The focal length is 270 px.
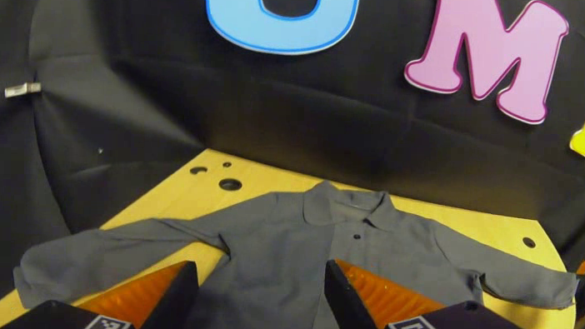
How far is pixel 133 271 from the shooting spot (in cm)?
33.7

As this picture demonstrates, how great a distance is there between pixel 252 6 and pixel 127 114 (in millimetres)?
479

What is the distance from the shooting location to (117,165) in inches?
26.54

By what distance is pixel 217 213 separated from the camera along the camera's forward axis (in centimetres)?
50.6

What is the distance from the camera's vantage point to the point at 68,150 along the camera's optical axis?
21.67 inches

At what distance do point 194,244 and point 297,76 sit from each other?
403mm

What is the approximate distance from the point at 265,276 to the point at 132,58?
0.642 meters

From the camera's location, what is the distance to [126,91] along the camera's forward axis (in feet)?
1.971

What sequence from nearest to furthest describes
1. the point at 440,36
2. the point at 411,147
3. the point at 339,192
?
the point at 440,36
the point at 411,147
the point at 339,192

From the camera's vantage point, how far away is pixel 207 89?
56.4 cm

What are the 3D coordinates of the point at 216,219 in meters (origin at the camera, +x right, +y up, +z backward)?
(-0.144, -0.122, -0.488)

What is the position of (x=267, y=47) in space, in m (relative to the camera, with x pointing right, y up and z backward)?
(-0.043, 0.247, -0.449)

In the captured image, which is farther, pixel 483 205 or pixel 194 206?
pixel 483 205

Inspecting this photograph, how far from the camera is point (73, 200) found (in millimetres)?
587

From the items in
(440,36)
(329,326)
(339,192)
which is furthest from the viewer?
(339,192)

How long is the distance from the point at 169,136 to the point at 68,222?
0.454 m

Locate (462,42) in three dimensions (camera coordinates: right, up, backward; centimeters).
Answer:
(31.6, 23.7, -36.1)

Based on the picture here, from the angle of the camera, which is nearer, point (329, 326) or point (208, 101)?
point (329, 326)

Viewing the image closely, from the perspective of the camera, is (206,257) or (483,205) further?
(483,205)

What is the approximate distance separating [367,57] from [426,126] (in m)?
0.201

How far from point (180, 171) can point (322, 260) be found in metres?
0.430

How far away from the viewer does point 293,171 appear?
2.284ft

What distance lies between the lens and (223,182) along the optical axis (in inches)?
24.82
